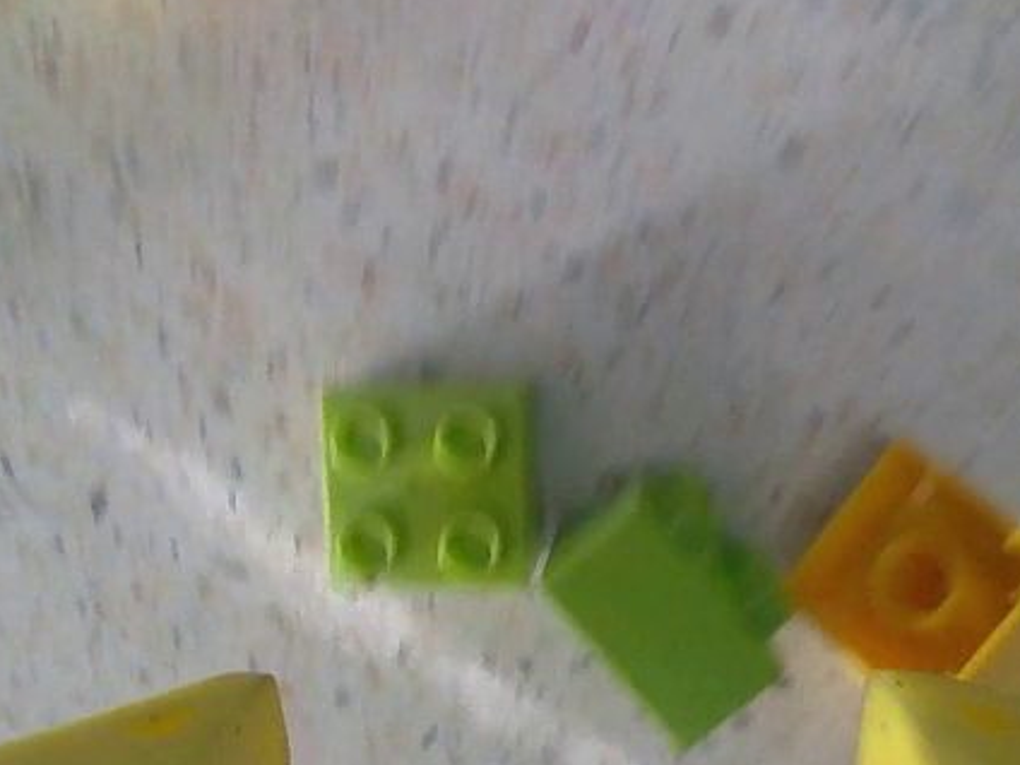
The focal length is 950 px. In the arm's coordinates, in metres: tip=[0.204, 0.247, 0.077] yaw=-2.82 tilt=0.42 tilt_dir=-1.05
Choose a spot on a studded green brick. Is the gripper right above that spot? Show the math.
Studded green brick: pixel (427, 484)
Spot straight below the gripper: (594, 600)
Gap right in the picture ≈ -0.026 m
Gap up in the picture ≈ 0.015 m
Picture right, in the arm's axes = (cos(yaw), sin(yaw)) = (cos(-2.82), sin(-2.82)) = (-0.949, -0.316)
Picture up, in the arm's axes = (-sin(yaw), cos(yaw)) = (0.316, -0.949)
Move = gap right * picture right + gap up * picture up = -0.026 * (-0.949, -0.316) + 0.015 * (0.316, -0.949) = (0.029, -0.006) m
Target = tip + move = (0.204, 0.247) + (0.029, -0.006) = (0.233, 0.241) m
Length of the move = sqrt(0.029^2 + (-0.006)^2) = 0.030 m
Lined up (within 0.02 m)? 0.030 >= 0.02, so no
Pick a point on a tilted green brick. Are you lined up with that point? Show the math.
Tilted green brick: pixel (669, 605)
Spot straight below the gripper: (594, 600)
Gap right in the picture ≈ 0.010 m
Gap up in the picture ≈ -0.001 m
Picture right, in the arm's axes = (cos(yaw), sin(yaw)) = (cos(-2.82), sin(-2.82)) = (-0.949, -0.316)
Picture up, in the arm's axes = (-sin(yaw), cos(yaw)) = (0.316, -0.949)
Move = gap right * picture right + gap up * picture up = 0.010 * (-0.949, -0.316) + (-0.001) * (0.316, -0.949) = (-0.010, -0.002) m
Target = tip + move = (0.204, 0.247) + (-0.010, -0.002) = (0.194, 0.245) m
Length of the move = sqrt((-0.010)^2 + (-0.002)^2) = 0.010 m
Lined up (within 0.02 m)? 0.010 < 0.02, so yes
